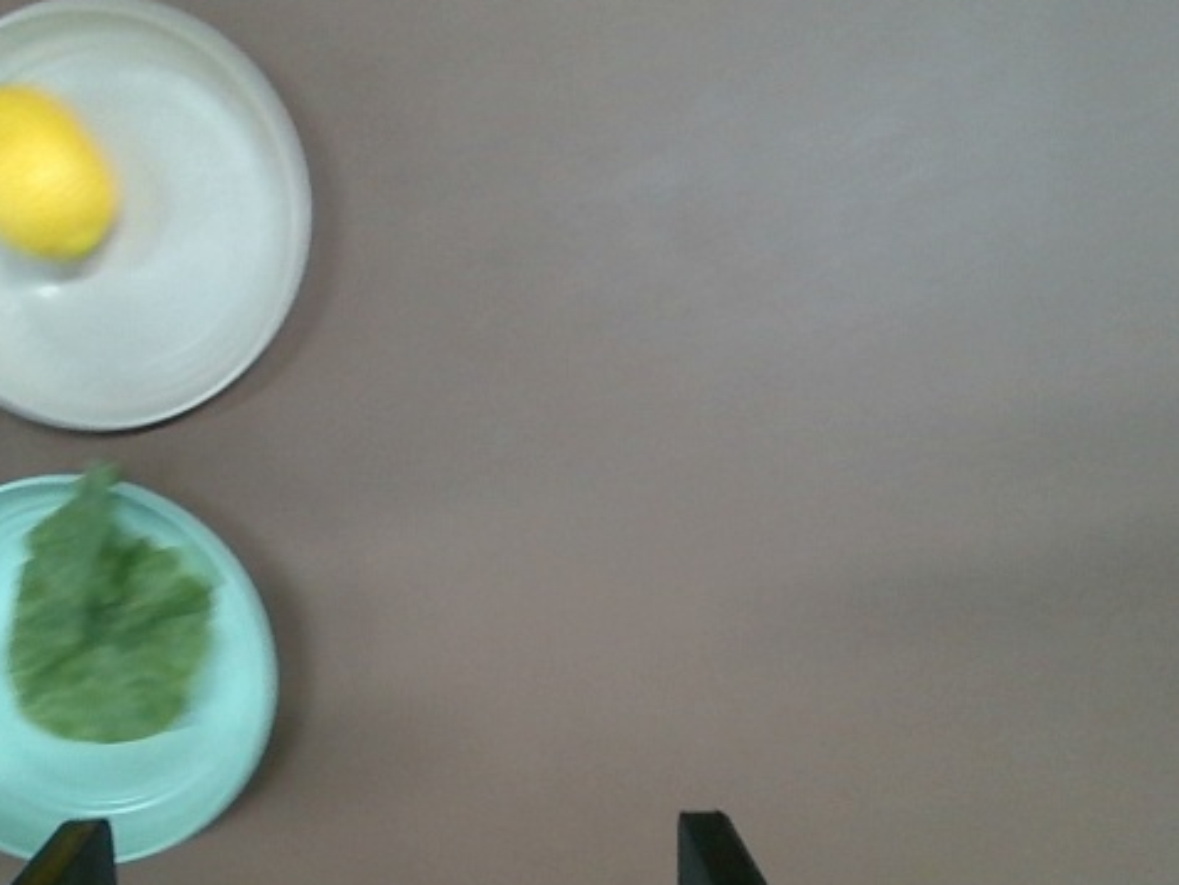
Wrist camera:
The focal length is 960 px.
The lettuce is approximately 9.4 centimeters in width.
The real-world distance between the lemon at (30,171) and the lettuce at (107,624) is approximately 21.0 centimeters.
The distance from the camera to the lemon is 40.3 centimeters.
